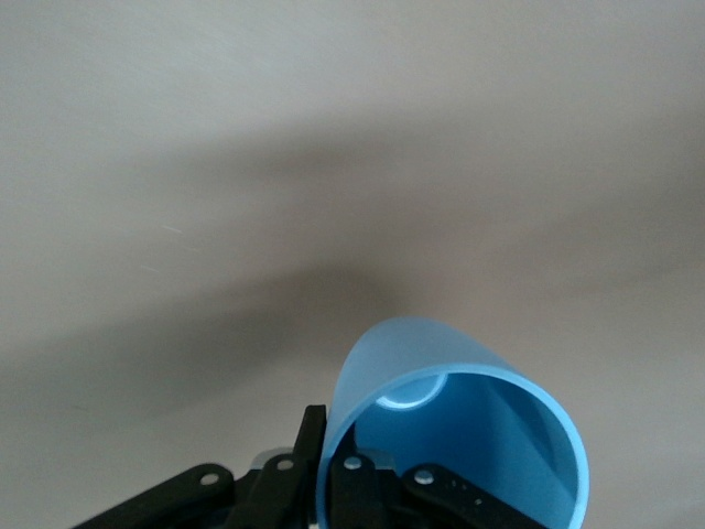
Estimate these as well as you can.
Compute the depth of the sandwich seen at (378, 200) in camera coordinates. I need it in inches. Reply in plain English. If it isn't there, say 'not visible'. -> not visible
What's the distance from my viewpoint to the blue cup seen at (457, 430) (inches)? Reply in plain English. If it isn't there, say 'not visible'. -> 8.0 inches from the camera.
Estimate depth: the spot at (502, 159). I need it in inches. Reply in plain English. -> 10.9 inches or so.
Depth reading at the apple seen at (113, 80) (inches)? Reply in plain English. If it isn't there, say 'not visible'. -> not visible
